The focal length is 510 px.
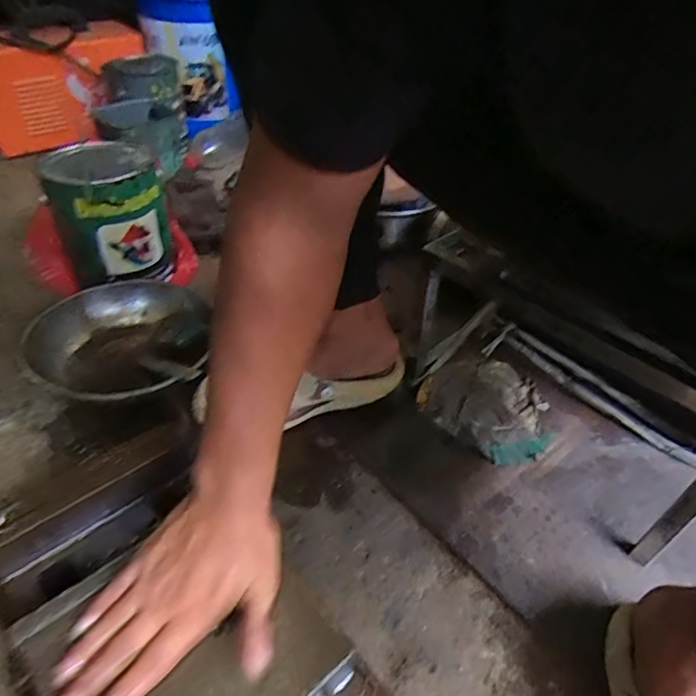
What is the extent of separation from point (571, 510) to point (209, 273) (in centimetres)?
75.4

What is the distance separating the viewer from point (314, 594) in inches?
19.99

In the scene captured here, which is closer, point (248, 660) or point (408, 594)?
point (248, 660)

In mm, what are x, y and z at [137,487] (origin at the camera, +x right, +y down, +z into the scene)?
(-197, 131, 479)

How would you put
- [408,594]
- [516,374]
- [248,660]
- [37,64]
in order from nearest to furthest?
[248,660], [408,594], [516,374], [37,64]

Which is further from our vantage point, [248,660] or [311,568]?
[311,568]

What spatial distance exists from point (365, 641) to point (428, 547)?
0.117m

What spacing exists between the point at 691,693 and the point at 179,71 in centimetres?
146.1

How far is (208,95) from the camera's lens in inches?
53.80

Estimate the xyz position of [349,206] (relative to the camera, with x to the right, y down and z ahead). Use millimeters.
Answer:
(1, -89, 326)

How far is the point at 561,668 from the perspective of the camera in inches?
18.51

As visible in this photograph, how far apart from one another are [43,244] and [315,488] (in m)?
0.635

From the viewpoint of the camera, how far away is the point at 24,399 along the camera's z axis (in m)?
0.698

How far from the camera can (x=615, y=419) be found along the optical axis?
0.698 m

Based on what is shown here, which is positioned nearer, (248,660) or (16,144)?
(248,660)

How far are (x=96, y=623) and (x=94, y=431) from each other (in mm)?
343

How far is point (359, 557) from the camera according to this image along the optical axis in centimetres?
54.0

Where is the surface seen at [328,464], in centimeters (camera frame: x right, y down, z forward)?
(-2.3, 14.2, 62.2)

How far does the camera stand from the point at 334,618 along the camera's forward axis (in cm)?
49.1

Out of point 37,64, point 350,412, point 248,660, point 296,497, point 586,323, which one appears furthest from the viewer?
point 37,64

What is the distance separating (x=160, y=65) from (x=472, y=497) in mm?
1247

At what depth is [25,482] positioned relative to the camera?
1.969 ft

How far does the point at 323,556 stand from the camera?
0.540 m
